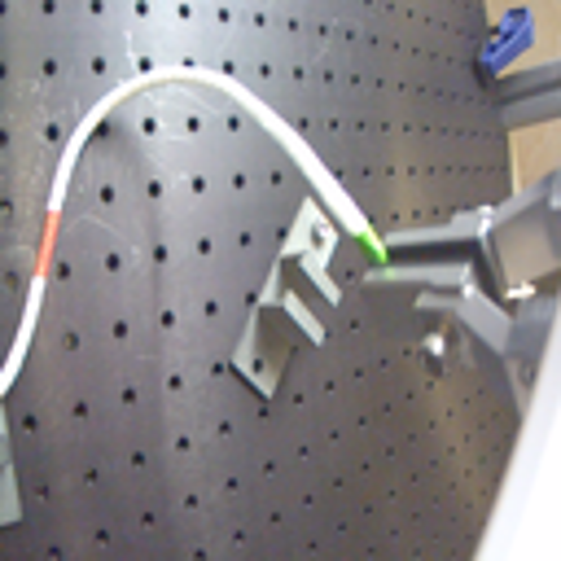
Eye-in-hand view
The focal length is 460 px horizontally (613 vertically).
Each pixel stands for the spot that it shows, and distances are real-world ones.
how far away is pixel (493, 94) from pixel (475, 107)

4.3 cm

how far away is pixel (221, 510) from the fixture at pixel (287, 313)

9.0 cm

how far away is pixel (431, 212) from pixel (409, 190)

2.9 cm

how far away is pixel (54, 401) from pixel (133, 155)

9.7 cm

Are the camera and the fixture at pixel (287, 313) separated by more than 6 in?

yes

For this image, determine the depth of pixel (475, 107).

39.3 cm

